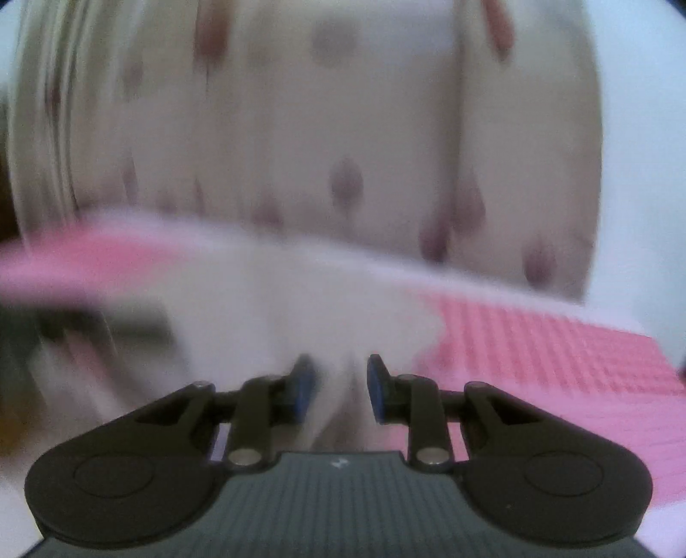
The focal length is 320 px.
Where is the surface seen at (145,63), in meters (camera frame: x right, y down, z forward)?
(-0.408, -0.463, 0.438)

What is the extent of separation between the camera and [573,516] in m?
0.033

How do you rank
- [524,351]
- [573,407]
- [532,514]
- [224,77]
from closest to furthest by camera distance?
[532,514] → [573,407] → [524,351] → [224,77]

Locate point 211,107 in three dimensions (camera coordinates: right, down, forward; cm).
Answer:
(-21.0, -28.8, 41.8)

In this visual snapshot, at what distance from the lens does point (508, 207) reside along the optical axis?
0.386 meters

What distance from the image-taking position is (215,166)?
1.607ft

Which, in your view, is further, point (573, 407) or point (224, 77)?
point (224, 77)

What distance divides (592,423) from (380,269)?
1.104 ft

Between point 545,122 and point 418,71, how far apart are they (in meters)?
0.189

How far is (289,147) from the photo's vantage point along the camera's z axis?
18.11 inches

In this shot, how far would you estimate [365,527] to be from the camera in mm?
40

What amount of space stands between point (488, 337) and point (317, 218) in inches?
12.50

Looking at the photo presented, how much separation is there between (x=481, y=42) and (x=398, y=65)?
125mm

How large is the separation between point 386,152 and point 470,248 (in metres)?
0.181

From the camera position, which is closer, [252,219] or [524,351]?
[524,351]

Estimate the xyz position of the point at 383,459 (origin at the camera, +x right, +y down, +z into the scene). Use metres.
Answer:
(0.008, 0.033, 0.057)

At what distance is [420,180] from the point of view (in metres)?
0.432

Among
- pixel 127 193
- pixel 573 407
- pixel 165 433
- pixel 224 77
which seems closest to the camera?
pixel 165 433

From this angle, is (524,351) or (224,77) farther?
(224,77)

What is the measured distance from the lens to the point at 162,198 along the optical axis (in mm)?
566

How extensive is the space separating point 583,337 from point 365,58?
0.479 meters

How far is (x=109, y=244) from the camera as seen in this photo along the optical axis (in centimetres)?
47.0

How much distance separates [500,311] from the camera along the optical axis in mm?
366
